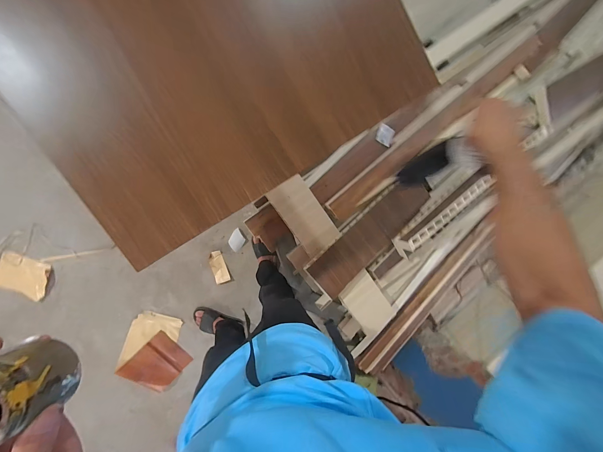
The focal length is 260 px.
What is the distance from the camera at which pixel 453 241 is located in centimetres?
114.1

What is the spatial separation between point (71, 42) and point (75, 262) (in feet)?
3.492

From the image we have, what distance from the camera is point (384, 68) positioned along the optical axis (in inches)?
20.68

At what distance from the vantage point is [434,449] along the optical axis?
192 mm

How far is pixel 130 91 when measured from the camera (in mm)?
443

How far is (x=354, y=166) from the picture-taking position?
1047 millimetres

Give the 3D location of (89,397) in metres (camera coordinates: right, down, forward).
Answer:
(-0.999, 0.808, 1.227)

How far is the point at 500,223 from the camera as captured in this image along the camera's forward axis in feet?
1.200

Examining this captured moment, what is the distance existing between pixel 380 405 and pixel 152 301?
121.3 cm

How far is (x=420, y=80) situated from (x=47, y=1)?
0.665 meters

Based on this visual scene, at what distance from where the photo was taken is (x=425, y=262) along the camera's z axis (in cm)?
112.2

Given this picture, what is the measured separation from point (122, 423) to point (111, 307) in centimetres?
59.3

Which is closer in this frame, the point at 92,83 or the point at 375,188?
the point at 92,83

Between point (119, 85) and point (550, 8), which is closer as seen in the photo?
point (119, 85)

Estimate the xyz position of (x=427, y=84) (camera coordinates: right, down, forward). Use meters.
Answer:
(0.264, -0.298, 0.549)

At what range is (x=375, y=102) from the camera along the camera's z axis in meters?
0.530

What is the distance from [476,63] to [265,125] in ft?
3.880

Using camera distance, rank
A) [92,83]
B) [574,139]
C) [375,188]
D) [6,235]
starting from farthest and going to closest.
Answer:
[574,139]
[6,235]
[375,188]
[92,83]

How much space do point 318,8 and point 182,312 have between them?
130.3cm

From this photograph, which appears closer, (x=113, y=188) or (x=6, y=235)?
(x=113, y=188)

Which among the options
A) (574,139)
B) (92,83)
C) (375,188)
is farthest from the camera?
(574,139)

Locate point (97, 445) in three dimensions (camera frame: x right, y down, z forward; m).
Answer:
(-0.966, 1.039, 1.237)

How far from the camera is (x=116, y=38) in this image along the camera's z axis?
0.432m
